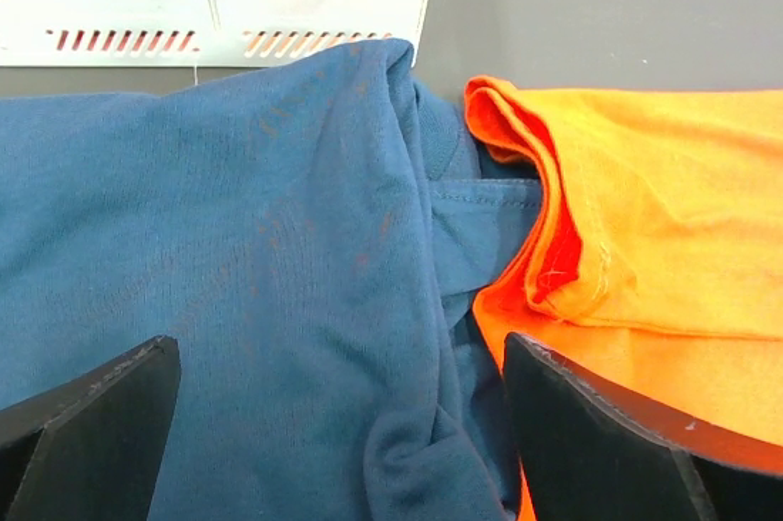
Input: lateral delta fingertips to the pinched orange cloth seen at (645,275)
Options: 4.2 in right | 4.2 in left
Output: 4.2 in right
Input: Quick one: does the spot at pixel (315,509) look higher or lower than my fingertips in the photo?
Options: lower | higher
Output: lower
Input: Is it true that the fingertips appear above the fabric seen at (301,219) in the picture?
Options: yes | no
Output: no
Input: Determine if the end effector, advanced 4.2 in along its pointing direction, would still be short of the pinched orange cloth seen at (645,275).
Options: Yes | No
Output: No
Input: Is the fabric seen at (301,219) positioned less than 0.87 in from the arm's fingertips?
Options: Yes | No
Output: No
